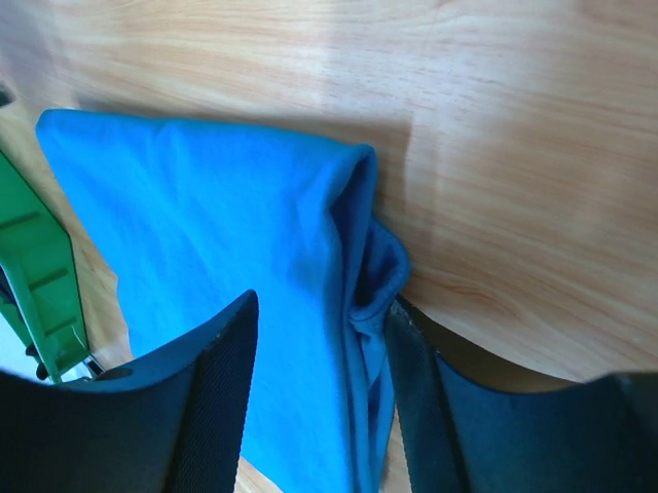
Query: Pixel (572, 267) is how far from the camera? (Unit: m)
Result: 0.102
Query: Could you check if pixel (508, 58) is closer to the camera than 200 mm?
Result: yes
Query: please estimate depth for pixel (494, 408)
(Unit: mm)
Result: 55
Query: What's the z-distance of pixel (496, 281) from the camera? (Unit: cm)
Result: 11.8
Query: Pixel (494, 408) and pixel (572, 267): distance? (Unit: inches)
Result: 2.5
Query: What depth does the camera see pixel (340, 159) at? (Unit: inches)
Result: 4.4
